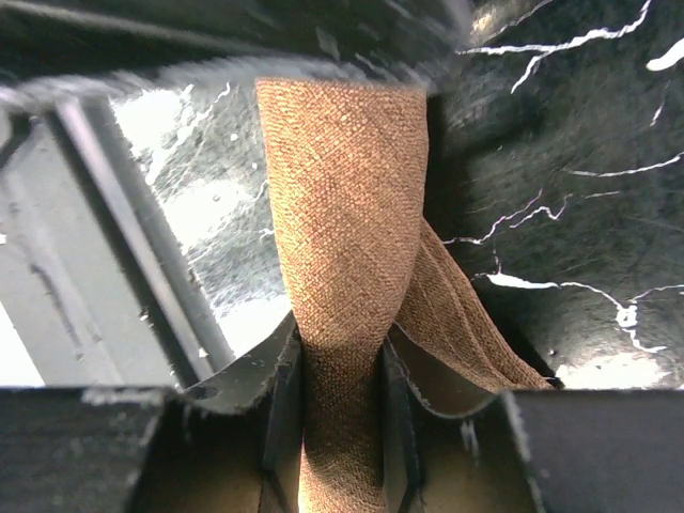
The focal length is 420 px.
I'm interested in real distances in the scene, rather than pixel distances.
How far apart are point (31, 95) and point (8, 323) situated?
27.8 cm

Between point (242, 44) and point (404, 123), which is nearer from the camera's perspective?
point (242, 44)

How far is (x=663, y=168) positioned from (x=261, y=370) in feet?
0.365

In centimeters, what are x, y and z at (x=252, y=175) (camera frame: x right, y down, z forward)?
(-3.6, -3.2, 15.9)

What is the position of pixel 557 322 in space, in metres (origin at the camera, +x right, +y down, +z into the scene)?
(0.064, 0.019, 0.127)

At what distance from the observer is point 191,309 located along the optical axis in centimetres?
20.2

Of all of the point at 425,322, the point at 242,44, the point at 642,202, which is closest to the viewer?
the point at 242,44

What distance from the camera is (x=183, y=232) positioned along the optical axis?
0.182 meters

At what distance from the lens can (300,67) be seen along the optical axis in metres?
0.062

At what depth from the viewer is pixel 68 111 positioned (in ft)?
0.638

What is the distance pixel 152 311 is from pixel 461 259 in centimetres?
15.5

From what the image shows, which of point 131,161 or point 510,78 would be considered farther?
point 131,161

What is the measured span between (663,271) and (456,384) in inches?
2.94

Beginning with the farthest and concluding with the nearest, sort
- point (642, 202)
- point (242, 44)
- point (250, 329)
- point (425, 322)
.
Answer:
point (250, 329), point (425, 322), point (642, 202), point (242, 44)

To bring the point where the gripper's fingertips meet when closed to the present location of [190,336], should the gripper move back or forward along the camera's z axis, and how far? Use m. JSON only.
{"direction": "forward", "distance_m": 0.061}

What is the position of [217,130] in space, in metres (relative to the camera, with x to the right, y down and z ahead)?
(-0.050, -0.050, 0.161)

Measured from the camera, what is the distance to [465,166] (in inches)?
4.97

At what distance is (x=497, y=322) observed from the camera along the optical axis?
0.135 m

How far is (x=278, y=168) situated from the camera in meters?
0.101

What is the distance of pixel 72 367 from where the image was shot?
0.793 feet

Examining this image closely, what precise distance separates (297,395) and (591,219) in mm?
93

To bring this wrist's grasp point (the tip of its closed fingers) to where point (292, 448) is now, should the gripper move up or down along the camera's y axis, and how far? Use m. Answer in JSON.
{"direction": "down", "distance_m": 0.023}

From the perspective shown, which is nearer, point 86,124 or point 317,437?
point 317,437

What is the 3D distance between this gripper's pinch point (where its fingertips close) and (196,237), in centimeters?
7.6

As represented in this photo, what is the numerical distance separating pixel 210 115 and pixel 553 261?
0.132 metres

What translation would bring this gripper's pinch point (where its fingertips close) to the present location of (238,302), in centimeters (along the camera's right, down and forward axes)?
(-4.4, -0.1, 3.0)

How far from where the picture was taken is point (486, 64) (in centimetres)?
11.7
